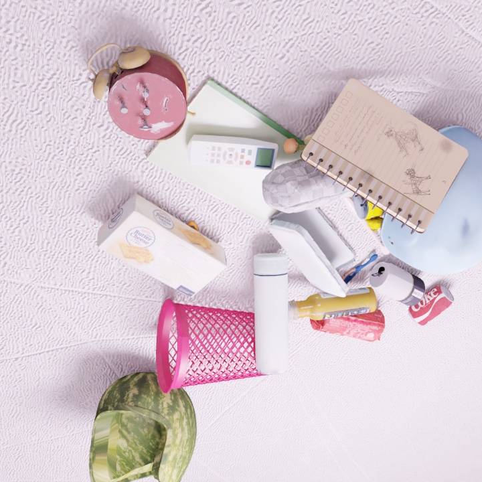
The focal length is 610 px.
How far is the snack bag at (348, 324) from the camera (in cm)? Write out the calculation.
Edge pixels: (312, 327), (384, 316)
Physical size across the line of sight ≈ 15.8 cm
Size in pixels = √((384 − 312)² + (327 − 316)²) = 73 px
Distance = focal length × physical size ÷ size in pixels = 610 × 15.8 ÷ 73 = 132.0 cm
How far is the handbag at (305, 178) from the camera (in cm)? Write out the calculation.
Edge pixels: (304, 148), (351, 195)
Physical size across the line of sight ≈ 10.9 cm
Size in pixels = √((351 − 304)² + (195 − 148)²) = 66 px
Distance = focal length × physical size ÷ size in pixels = 610 × 10.9 ÷ 66 = 100.7 cm
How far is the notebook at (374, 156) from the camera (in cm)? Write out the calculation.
Edge pixels: (325, 117), (446, 194)
Physical size across the line of sight ≈ 22.3 cm
Size in pixels = √((446 − 325)² + (194 − 117)²) = 143 px
Distance = focal length × physical size ÷ size in pixels = 610 × 22.3 ÷ 143 = 95.1 cm
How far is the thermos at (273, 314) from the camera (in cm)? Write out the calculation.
Edge pixels: (270, 252), (272, 374)
Physical size across the line of sight ≈ 23.6 cm
Size in pixels = √((272 − 270)² + (374 − 252)²) = 122 px
Distance = focal length × physical size ÷ size in pixels = 610 × 23.6 ÷ 122 = 118.0 cm
